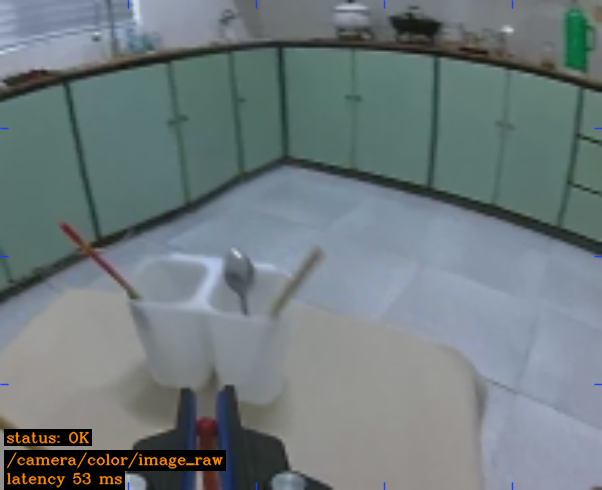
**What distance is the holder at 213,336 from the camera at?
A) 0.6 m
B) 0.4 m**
B

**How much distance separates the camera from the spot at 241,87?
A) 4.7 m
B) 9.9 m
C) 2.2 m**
C

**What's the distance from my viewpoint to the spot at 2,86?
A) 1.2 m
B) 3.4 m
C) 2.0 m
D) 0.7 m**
A

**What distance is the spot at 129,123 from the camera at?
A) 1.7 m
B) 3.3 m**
A

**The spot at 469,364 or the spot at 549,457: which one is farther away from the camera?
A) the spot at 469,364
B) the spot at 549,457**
B

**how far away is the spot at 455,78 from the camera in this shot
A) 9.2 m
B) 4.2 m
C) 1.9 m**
C

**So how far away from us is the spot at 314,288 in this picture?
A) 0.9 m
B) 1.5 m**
B

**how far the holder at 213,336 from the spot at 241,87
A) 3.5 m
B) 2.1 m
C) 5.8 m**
B

